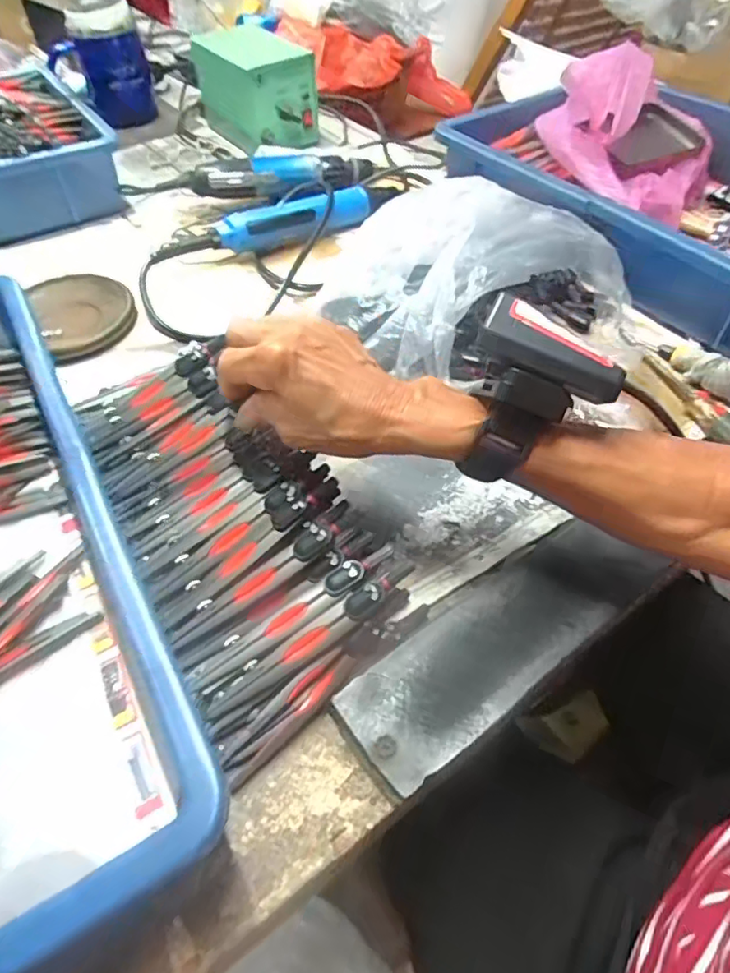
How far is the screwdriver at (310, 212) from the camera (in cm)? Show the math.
Edges: (215, 232), (401, 192)
Physical size across the line of sight ≈ 19.2 cm
Size in pixels = sqrt((401 - 215)^2 + (232 - 192)^2) = 190 px
Focal length ≈ 580 px
Distance from the camera = focal length * physical size / size in pixels = 580 * 19.2 / 190 = 58.6 cm
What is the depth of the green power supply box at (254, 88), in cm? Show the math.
Edges: (249, 23), (249, 153)
Physical size across the line of sight ≈ 16.4 cm
Size in pixels = 153 - 23 = 130 px
Distance from the camera = focal length * physical size / size in pixels = 580 * 16.4 / 130 = 73.2 cm
